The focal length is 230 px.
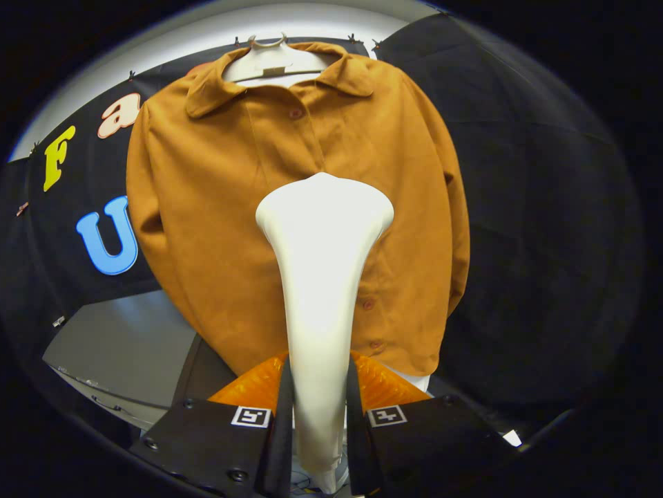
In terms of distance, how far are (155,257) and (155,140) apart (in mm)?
169

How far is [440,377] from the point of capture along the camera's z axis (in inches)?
38.14

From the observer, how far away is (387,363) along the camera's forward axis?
305mm

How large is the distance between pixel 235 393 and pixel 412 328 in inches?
11.13

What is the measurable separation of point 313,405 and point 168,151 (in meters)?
0.306

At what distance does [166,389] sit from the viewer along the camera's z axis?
0.146m

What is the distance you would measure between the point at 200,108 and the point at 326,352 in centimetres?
29.7

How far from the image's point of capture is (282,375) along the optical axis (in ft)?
0.336

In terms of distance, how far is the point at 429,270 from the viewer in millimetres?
284

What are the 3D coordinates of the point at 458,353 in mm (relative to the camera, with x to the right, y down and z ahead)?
(595, 539, 819)

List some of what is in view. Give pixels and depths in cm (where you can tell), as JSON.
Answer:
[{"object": "brown button-up jacket", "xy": [205, 207], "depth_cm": 21.8}, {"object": "black cloth wall", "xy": [536, 207]}, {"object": "white garment steamer", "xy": [322, 228]}, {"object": "white hanger", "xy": [272, 63]}]

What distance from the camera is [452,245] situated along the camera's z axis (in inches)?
10.99

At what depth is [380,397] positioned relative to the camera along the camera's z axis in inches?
3.11

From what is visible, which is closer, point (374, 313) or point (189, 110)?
point (189, 110)

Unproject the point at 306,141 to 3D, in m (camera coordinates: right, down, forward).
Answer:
(-0.025, -0.134, 0.220)

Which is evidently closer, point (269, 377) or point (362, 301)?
point (269, 377)

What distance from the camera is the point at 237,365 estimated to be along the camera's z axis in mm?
250

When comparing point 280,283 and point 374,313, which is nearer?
point 280,283
